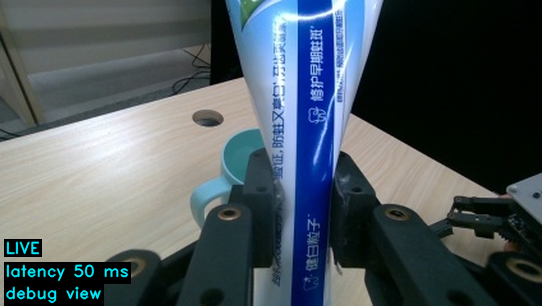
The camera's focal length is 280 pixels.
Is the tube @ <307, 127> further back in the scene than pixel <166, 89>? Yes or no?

No.

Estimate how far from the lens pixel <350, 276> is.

Approximately 281 millimetres.

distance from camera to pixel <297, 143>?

Approximately 85 millimetres.

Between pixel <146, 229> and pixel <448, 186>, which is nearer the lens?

Pixel <146, 229>.

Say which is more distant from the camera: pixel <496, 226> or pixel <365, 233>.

Pixel <496, 226>.

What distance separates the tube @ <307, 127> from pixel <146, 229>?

Approximately 249 millimetres.

